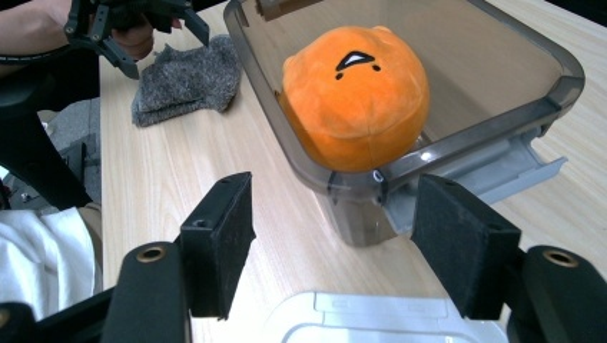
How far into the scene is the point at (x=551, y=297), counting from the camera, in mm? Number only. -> 54
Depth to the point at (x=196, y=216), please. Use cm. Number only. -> 7.3
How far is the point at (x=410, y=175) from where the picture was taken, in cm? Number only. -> 14.6
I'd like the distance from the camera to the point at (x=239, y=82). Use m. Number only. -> 0.417
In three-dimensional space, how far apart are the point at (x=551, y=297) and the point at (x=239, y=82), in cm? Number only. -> 41.0
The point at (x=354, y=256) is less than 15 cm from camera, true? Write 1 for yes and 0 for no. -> 0
